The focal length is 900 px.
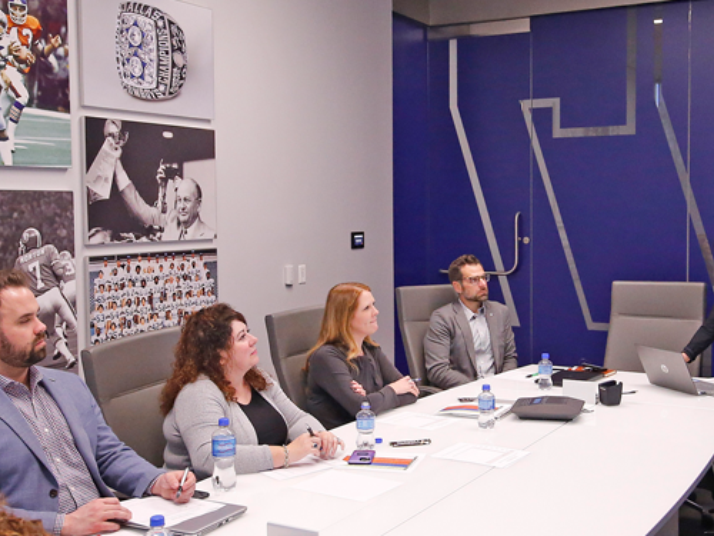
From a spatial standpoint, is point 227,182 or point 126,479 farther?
point 227,182

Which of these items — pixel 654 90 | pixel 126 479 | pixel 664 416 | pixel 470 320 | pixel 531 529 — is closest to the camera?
pixel 531 529

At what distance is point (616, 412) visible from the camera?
334 centimetres

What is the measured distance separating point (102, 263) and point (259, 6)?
70.8 inches

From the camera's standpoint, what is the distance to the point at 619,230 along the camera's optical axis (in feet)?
19.7

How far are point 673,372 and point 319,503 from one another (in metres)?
1.98

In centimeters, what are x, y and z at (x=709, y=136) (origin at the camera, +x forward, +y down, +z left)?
(561, -84, -226)

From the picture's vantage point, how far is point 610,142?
5.97m

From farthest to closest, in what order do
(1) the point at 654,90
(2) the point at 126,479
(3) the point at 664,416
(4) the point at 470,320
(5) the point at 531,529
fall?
(1) the point at 654,90, (4) the point at 470,320, (3) the point at 664,416, (2) the point at 126,479, (5) the point at 531,529

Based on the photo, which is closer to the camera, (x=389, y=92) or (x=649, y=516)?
(x=649, y=516)

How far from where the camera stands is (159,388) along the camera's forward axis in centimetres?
313

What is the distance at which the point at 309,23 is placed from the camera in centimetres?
548

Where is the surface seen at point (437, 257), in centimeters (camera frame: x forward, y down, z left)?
(675, -8, -61)

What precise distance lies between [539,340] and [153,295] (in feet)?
9.97

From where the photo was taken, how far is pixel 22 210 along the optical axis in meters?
3.79

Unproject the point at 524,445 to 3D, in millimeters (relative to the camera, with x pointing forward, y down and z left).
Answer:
(2845, 568, -539)

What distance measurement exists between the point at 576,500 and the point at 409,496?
0.43 metres

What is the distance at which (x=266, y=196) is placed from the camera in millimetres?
5154

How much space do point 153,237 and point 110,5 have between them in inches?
42.4

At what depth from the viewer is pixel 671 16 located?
5704mm

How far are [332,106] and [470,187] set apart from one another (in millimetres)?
1346

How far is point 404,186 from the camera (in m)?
6.51

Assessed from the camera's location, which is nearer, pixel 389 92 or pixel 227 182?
pixel 227 182
